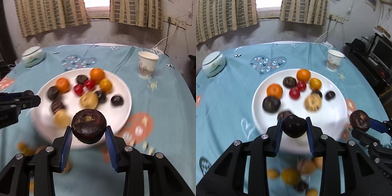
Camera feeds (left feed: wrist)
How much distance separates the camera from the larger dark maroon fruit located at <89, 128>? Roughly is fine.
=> Depth: 11 cm.
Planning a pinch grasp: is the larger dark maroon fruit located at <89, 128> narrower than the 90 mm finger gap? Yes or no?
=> Yes.
